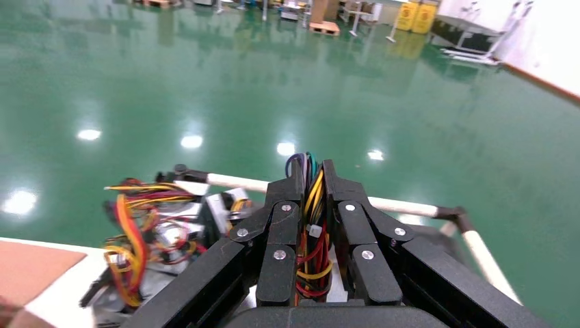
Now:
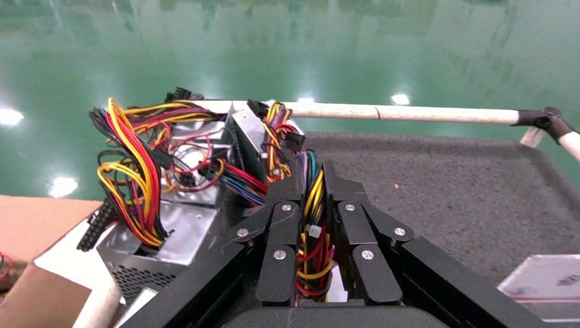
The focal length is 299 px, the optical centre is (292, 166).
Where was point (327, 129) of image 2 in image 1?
hidden
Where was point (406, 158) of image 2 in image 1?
hidden
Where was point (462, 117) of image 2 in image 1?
[395, 205]
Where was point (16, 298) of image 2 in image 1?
out of view
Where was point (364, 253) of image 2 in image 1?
on the gripper
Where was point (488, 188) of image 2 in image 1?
hidden
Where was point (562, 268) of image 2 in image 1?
out of view
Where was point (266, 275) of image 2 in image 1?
on the gripper
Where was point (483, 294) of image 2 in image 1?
on the gripper
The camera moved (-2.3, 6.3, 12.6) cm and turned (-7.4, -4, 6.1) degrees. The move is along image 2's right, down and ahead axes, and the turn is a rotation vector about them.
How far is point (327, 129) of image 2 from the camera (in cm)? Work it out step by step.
In image 1: hidden, so can't triangulate
Depth by eye: about 56.2 cm
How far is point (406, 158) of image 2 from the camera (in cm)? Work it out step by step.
In image 1: hidden, so can't triangulate
Depth by eye: about 51.5 cm
